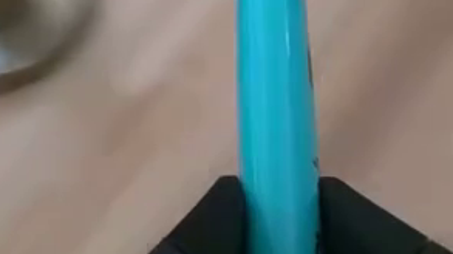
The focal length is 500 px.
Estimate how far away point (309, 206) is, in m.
0.092
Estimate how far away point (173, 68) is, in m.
0.259
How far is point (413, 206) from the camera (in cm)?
19.8
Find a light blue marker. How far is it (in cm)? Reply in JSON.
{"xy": [274, 144], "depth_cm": 9.6}
